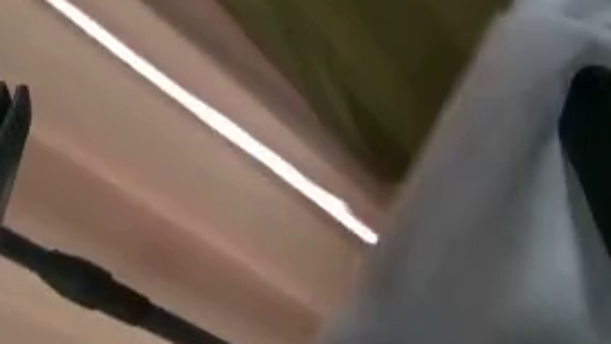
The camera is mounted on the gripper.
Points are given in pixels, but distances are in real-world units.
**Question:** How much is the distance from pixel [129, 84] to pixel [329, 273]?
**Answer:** The distance is about 43 cm.

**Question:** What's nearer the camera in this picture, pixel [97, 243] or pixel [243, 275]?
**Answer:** Should be pixel [97, 243].

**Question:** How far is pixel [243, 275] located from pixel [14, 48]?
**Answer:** It's about 45 cm.

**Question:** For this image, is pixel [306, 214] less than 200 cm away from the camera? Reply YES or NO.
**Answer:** YES

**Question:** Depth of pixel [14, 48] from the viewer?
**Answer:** It's 63 cm away.

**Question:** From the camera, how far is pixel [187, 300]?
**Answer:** 89 cm or so.

